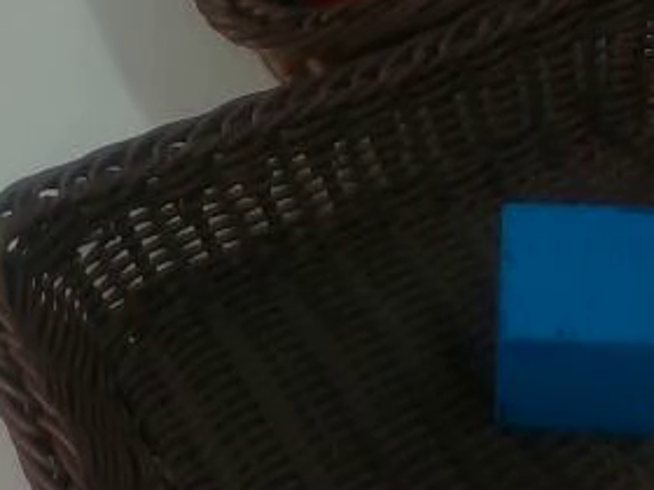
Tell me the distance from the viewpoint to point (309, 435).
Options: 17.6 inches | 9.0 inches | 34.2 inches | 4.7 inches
17.6 inches
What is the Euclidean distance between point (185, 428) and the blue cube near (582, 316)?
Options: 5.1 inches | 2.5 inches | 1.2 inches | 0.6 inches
5.1 inches
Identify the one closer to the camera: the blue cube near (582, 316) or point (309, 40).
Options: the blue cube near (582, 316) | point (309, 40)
the blue cube near (582, 316)
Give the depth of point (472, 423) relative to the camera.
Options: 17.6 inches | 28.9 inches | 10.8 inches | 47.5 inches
17.6 inches
